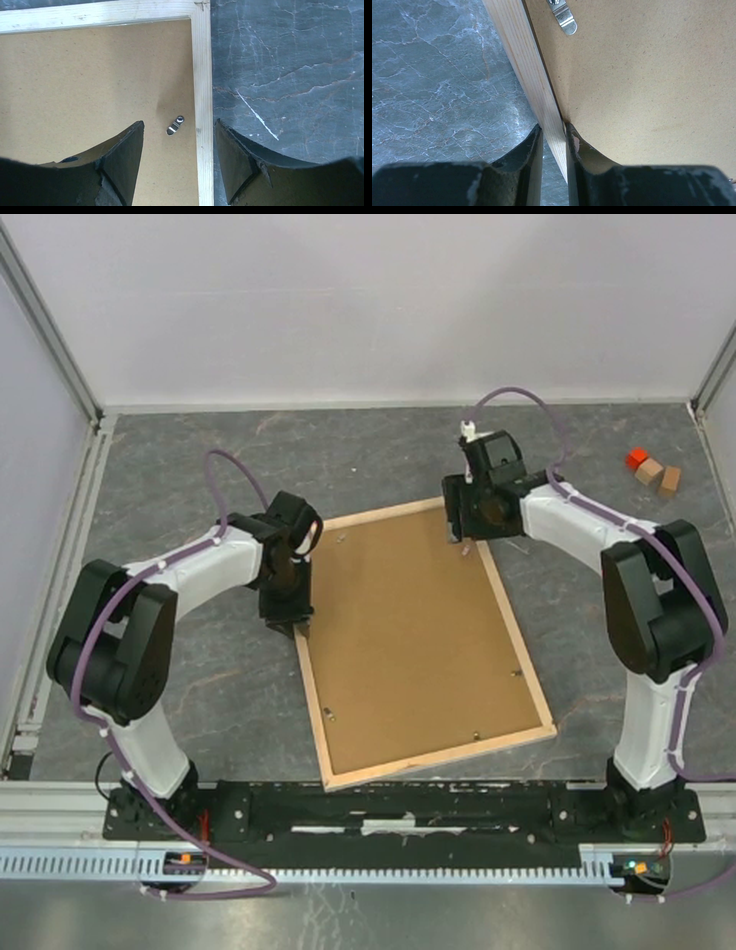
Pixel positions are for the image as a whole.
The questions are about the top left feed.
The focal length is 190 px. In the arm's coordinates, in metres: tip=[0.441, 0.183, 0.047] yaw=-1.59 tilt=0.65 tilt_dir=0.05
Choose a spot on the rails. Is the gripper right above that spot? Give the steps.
Rails: pixel (175, 125)
Going straight down, the gripper lands at: (180, 114)
Offset right in the picture ≈ -0.005 m
Offset up in the picture ≈ -0.011 m
Picture right, in the arm's axes = (cos(yaw), sin(yaw)) = (cos(-1.59), sin(-1.59)) = (-0.019, -1.000)
Picture up, in the arm's axes = (-sin(yaw), cos(yaw)) = (1.000, -0.019)
Move = offset right × picture right + offset up × picture up = -0.005 × (-0.019, -1.000) + (-0.011) × (1.000, -0.019) = (-0.011, 0.005) m
Target = tip + move = (0.441, 0.183) + (-0.011, 0.005) = (0.430, 0.188) m
Distance to move = √((-0.011)² + 0.005²) = 0.012 m
Lined up (within 0.02 m)? 0.012 < 0.02, so yes
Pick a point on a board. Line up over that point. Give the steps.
Board: pixel (85, 85)
Going straight down, the gripper lands at: (180, 114)
Offset right in the picture ≈ -0.090 m
Offset up in the picture ≈ 0.026 m
Picture right, in the arm's axes = (cos(yaw), sin(yaw)) = (cos(-1.59), sin(-1.59)) = (-0.019, -1.000)
Picture up, in the arm's axes = (-sin(yaw), cos(yaw)) = (1.000, -0.019)
Move = offset right × picture right + offset up × picture up = -0.090 × (-0.019, -1.000) + 0.026 × (1.000, -0.019) = (0.028, 0.090) m
Target = tip + move = (0.441, 0.183) + (0.028, 0.090) = (0.469, 0.273) m
Distance to move = √(0.028² + 0.090²) = 0.094 m
Lined up to begin with (within 0.02 m)? 0.094 ≥ 0.02, so no
